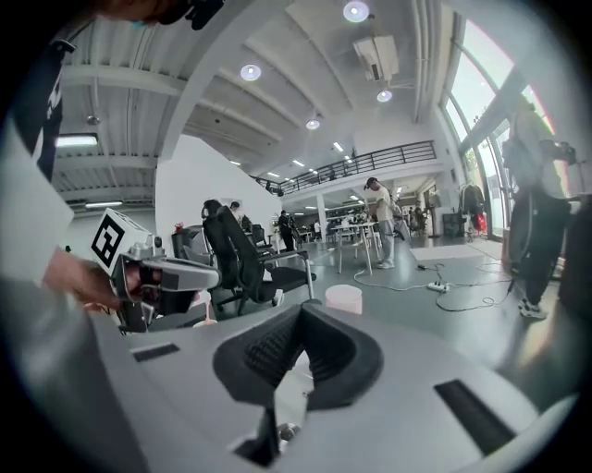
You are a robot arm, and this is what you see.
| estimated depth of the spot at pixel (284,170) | 646.0 cm |
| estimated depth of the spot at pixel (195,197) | 242.3 cm |
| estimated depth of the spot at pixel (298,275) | 104.8 cm |
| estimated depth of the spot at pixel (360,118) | 431.0 cm |
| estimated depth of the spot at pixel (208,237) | 125.8 cm |
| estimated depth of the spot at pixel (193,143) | 245.4 cm |
